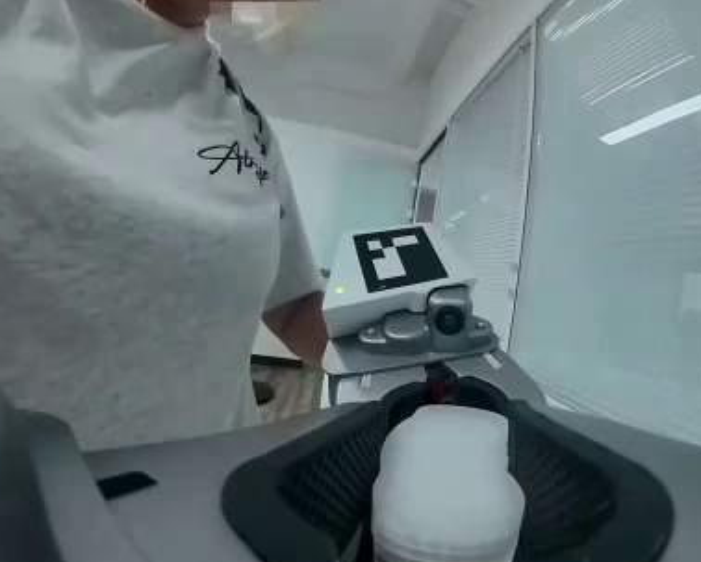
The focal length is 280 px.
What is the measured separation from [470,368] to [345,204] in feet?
9.27

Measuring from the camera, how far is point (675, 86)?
0.811ft

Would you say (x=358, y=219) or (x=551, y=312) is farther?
(x=358, y=219)

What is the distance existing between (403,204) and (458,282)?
278.3 cm

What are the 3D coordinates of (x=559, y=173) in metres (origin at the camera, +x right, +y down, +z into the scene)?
(0.621, -0.339, 0.661)

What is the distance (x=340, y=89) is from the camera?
2851 mm

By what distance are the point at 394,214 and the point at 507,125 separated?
1819 mm

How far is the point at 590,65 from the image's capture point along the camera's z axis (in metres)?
0.50

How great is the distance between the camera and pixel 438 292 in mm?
158

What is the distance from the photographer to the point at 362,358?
163 millimetres

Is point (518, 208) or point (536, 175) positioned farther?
point (518, 208)

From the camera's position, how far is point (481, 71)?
1.32 metres

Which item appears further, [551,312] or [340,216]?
[340,216]

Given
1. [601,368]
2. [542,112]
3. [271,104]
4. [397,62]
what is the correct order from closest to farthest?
[601,368] → [542,112] → [397,62] → [271,104]

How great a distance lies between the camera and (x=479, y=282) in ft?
3.68

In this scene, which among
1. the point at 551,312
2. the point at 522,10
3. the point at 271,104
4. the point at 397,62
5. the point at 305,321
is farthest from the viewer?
the point at 271,104

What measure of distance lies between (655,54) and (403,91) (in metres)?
3.00

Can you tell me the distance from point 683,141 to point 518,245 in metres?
0.61

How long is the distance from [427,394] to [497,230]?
3.468 feet

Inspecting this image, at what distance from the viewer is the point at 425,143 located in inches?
97.66

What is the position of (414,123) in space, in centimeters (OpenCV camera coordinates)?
(61.9, -175.2, 279.9)

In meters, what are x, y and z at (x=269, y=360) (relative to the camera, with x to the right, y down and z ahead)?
(-0.868, 0.828, 3.048)

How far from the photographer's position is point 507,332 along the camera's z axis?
2.810 feet
